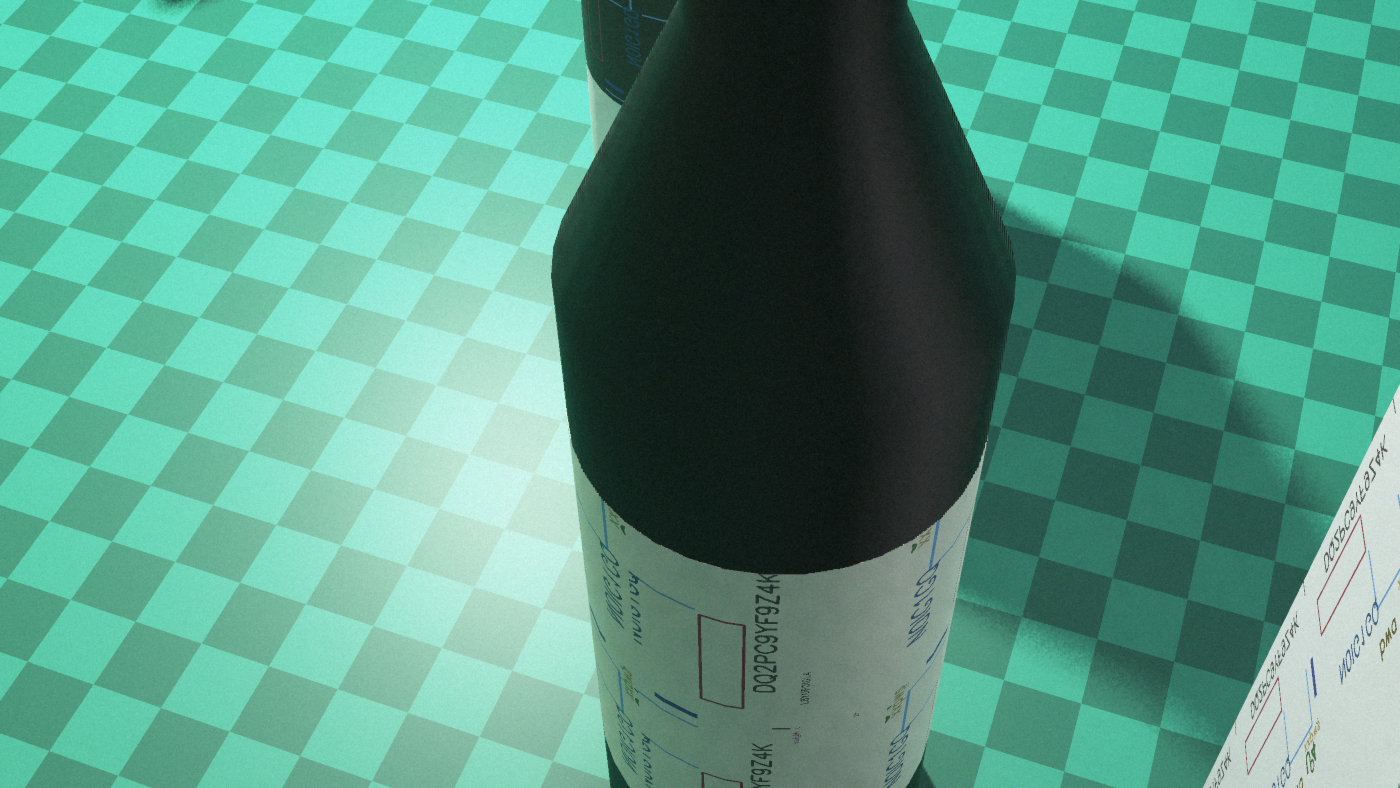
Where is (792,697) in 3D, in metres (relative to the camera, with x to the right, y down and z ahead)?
(0.017, 0.056, 0.313)

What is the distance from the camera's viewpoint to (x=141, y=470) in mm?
483

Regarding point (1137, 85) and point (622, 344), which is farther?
point (1137, 85)

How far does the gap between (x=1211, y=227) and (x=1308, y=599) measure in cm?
26.2

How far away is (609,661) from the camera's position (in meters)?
0.340

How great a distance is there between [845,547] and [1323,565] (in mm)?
86

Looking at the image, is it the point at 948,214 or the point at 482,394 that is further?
the point at 482,394

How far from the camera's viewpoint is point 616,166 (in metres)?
0.252

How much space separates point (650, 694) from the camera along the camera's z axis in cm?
33.0

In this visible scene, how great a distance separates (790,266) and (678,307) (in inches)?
0.73

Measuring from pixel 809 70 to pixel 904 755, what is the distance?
0.594ft

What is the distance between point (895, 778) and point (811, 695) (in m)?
0.060

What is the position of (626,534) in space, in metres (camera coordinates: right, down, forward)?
(-0.013, 0.024, 0.290)

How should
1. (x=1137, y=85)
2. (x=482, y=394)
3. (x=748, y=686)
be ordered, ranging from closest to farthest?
(x=748, y=686), (x=482, y=394), (x=1137, y=85)

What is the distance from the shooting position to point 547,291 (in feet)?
1.724

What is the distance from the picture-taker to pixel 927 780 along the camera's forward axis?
16.53 inches

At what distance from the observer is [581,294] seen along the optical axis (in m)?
0.263

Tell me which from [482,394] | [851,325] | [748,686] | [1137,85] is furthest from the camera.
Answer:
[1137,85]

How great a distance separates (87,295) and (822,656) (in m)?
0.319

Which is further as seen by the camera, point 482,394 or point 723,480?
point 482,394

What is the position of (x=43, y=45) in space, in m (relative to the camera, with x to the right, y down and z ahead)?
(-0.235, -0.125, 0.604)

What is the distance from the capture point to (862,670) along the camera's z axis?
1.022ft

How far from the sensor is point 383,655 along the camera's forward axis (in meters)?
0.444
